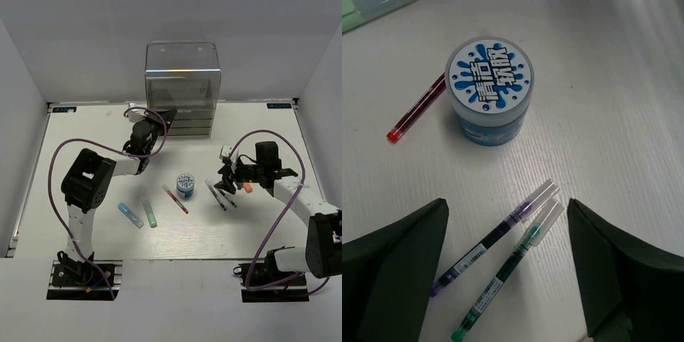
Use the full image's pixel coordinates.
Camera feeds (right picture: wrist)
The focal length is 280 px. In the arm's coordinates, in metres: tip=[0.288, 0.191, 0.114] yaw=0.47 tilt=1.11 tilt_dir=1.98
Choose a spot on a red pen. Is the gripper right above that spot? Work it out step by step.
Red pen: at (417, 108)
Where the gripper would land: (497, 219)
Error right in the picture ≈ -0.075 m
Error up in the picture ≈ 0.098 m
Picture right, in the arm's axes = (cos(yaw), sin(yaw)) = (cos(0.47), sin(0.47)) = (0.892, 0.453)
Picture up, in the arm's axes = (-sin(yaw), cos(yaw)) = (-0.453, 0.892)
Move = error right * picture right + error up * picture up = -0.075 * (0.892, 0.453) + 0.098 * (-0.453, 0.892) = (-0.111, 0.053) m
New position = tip + move = (0.288, 0.191) + (-0.111, 0.053) = (0.177, 0.244) m
Distance to move = sqrt((-0.111)^2 + 0.053^2) = 0.123 m
Lined up (within 0.02 m)? 0.123 >= 0.02, so no
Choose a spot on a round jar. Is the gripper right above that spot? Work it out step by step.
Round jar: at (489, 88)
Where the gripper would land: (497, 219)
Error right in the picture ≈ -0.012 m
Error up in the picture ≈ 0.085 m
Picture right, in the arm's axes = (cos(yaw), sin(yaw)) = (cos(0.47), sin(0.47)) = (0.892, 0.453)
Picture up, in the arm's axes = (-sin(yaw), cos(yaw)) = (-0.453, 0.892)
Move = error right * picture right + error up * picture up = -0.012 * (0.892, 0.453) + 0.085 * (-0.453, 0.892) = (-0.049, 0.070) m
New position = tip + move = (0.288, 0.191) + (-0.049, 0.070) = (0.239, 0.261) m
Distance to move = sqrt((-0.049)^2 + 0.070^2) = 0.085 m
Lined up (within 0.02 m)? 0.085 >= 0.02, so no
